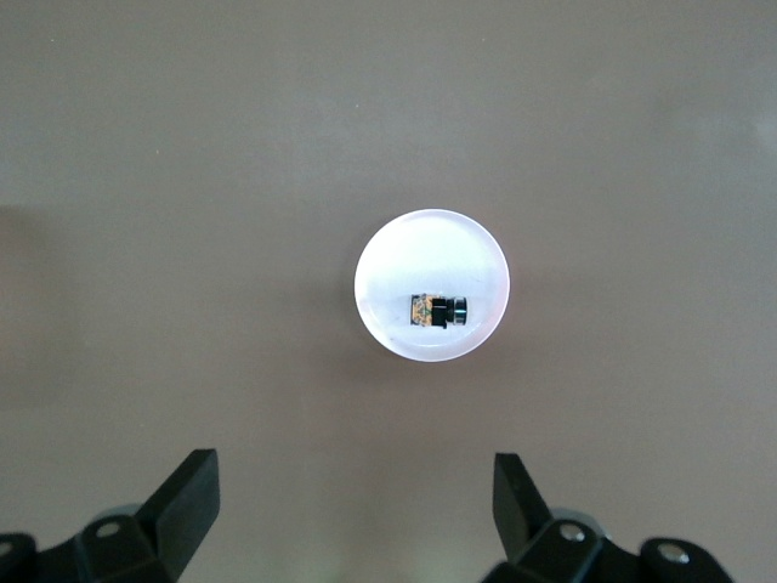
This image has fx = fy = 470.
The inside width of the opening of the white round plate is 174 millimetres.
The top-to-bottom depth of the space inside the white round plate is 15 millimetres.
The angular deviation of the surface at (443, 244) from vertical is 85 degrees.
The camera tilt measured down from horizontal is 80 degrees.
